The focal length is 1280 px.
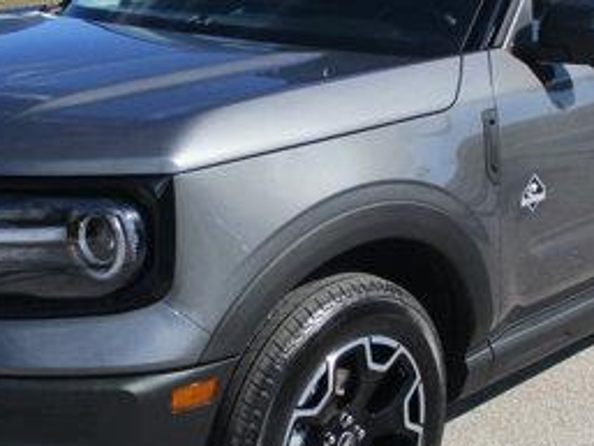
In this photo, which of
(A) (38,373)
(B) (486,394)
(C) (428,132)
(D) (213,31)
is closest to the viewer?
(A) (38,373)

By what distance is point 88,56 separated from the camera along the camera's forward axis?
344 centimetres

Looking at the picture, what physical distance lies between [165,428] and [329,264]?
68cm

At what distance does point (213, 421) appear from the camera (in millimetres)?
2825

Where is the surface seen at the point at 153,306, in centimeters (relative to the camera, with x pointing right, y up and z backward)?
(-30, -17, -269)

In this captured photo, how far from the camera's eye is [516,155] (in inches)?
139

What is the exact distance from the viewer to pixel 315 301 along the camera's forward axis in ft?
9.79

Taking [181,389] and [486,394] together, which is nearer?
[181,389]

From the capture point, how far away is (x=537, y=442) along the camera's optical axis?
4.20 metres

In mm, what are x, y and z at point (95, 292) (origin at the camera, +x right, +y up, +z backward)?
(-422, -145, -2685)

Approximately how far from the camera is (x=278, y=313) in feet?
9.62

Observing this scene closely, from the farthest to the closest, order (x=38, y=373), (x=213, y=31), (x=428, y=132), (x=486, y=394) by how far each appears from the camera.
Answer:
1. (x=486, y=394)
2. (x=213, y=31)
3. (x=428, y=132)
4. (x=38, y=373)

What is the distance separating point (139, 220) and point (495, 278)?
49.1 inches

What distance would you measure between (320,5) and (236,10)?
11.7 inches

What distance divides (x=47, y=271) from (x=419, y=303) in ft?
3.66

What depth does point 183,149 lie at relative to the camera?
2.71 m

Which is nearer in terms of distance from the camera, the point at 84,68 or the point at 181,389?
the point at 181,389

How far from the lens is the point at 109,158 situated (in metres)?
2.67

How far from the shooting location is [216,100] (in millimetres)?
2911

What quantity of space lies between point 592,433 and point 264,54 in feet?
5.85

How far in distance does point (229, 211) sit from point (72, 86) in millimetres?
570

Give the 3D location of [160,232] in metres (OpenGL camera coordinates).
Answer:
(-0.29, -0.02, -2.68)
